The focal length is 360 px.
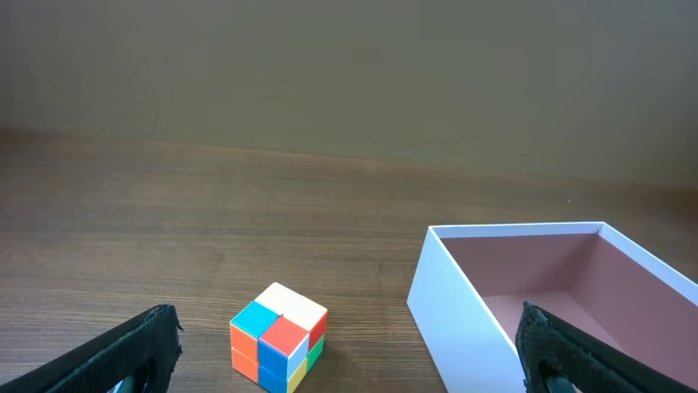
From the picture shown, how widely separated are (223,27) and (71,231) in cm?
33.5

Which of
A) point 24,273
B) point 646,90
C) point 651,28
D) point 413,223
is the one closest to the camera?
point 24,273

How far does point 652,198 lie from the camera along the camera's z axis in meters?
0.65

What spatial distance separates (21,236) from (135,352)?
401 millimetres

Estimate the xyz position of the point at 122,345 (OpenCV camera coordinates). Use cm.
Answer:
(-4.7, 3.1, 7.3)

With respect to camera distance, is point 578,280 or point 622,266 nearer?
point 622,266

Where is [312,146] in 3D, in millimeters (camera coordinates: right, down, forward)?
(-65, -88, 617)

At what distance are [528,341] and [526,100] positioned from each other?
602 millimetres

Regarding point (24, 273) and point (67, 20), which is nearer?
point (24, 273)

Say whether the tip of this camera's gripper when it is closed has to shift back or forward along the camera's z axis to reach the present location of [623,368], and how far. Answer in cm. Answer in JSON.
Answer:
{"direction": "back", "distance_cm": 3.4}

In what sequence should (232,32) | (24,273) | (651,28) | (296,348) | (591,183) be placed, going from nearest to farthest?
(296,348), (24,273), (232,32), (651,28), (591,183)

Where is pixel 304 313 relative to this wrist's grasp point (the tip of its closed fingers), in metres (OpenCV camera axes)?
(-0.031, 0.049, 0.156)

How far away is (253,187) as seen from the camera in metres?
0.50

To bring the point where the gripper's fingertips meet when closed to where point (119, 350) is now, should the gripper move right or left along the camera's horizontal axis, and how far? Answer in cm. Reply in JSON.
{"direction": "left", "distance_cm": 4.6}

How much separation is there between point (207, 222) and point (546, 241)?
0.36 metres

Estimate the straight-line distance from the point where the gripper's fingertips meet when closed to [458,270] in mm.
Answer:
176

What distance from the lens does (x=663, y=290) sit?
0.967 ft

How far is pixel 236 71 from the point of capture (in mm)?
544

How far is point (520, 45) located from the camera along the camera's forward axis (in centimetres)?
55.0

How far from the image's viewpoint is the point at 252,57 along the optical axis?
21.05 inches

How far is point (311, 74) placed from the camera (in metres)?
0.55

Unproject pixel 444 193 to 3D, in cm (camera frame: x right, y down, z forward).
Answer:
(14.9, -0.6, 55.7)

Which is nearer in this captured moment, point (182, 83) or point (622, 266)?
point (622, 266)

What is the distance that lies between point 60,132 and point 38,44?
0.14 m

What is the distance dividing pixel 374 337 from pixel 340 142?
38.1 centimetres

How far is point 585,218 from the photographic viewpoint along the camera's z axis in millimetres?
543

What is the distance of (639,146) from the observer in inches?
25.89
